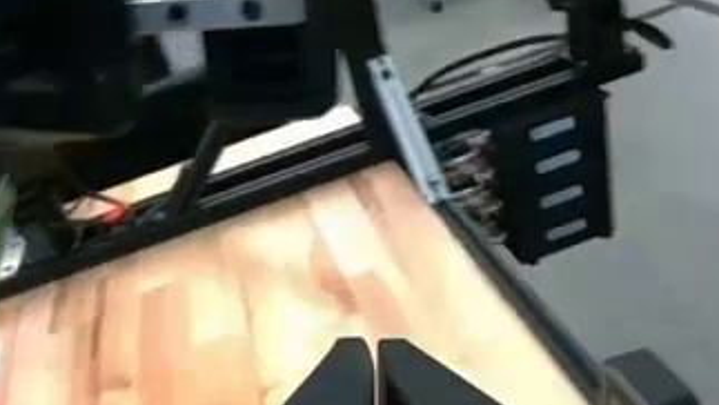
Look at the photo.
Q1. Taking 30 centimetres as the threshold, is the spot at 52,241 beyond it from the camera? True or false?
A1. True

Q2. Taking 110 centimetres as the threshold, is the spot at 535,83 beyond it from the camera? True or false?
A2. False

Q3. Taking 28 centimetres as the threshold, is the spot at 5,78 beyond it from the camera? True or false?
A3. False

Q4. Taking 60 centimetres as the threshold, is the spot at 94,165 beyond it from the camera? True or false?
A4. True

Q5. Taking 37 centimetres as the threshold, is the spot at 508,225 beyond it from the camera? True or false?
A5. True

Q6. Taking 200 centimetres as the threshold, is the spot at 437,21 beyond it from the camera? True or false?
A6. True

